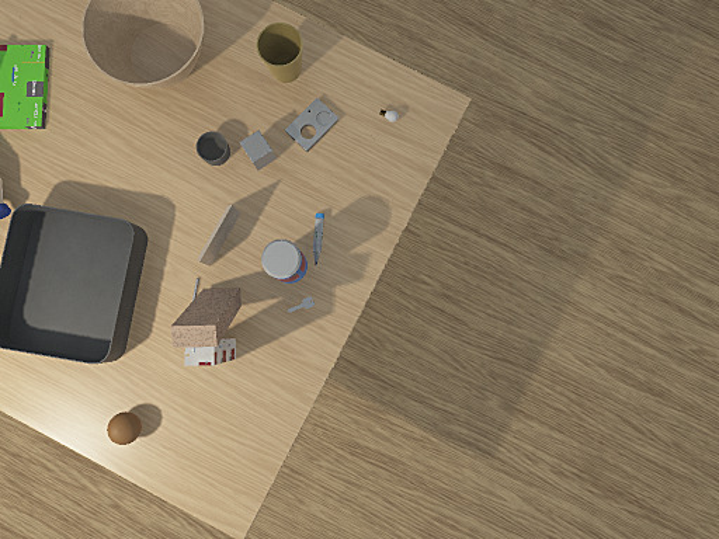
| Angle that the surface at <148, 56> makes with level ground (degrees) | 0 |
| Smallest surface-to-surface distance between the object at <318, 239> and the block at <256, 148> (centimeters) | 13 |
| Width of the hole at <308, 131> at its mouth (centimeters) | 3 |
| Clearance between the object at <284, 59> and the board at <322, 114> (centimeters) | 6 |
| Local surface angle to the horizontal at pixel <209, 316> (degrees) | 69 |
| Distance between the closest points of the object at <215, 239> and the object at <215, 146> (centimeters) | 8 |
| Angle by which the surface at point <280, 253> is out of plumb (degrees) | 90 |
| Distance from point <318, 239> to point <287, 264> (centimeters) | 13 |
